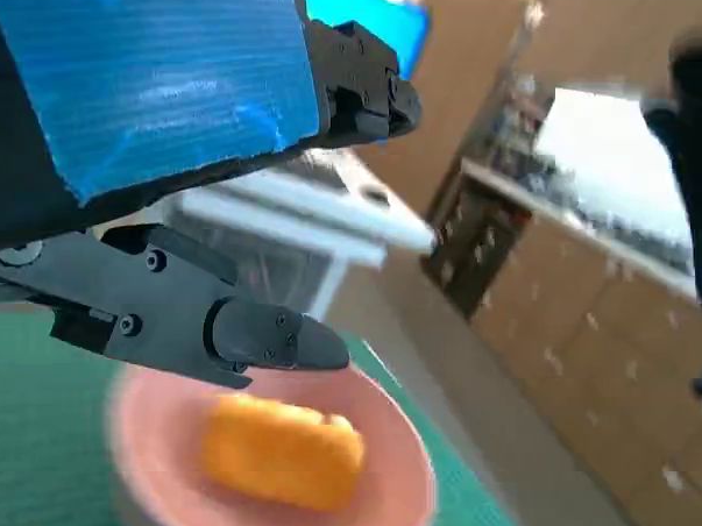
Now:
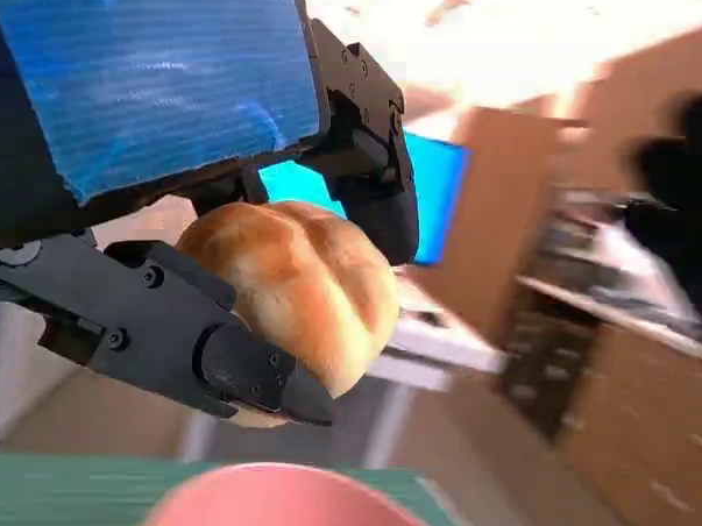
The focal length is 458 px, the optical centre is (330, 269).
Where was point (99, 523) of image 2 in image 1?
[65, 375]
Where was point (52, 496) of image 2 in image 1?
[12, 350]
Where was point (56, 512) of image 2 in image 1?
[19, 365]
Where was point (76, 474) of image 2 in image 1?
[33, 330]
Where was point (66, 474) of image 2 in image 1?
[23, 330]
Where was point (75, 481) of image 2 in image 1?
[33, 337]
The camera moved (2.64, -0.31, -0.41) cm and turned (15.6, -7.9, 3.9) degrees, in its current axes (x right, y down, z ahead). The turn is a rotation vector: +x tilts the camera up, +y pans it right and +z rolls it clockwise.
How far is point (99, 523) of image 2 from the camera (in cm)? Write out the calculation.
In image 1: (65, 375)
Lens distortion: small
Corrected for the turn = (65, 375) rotated by (-15.6, 7.9, -3.9) degrees = (132, 523)
Shift in x = 132 - 99 = 33 px
Pixels from centre = 132 - 330 = -198 px
Depth = (focal length * move right - pixels from centre * move ahead) / shift = (458 * 2.64 - (-198) * (-0.41)) / 33 = (1209.12 - 81.18) / 33 = 1127.94 / 33 = 34.2 cm
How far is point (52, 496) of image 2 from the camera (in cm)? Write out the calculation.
In image 1: (12, 350)
Lens distortion: small
Corrected for the turn = (12, 350) rotated by (-15.6, 7.9, -3.9) degrees = (84, 496)
Shift in x = 84 - 52 = 32 px
Pixels from centre = 84 - 330 = -246 px
Depth = (focal length * move right - pixels from centre * move ahead) / shift = (458 * 2.64 - (-246) * (-0.41)) / 32 = (1209.12 - 100.86) / 32 = 1108.26 / 32 = 34.6 cm
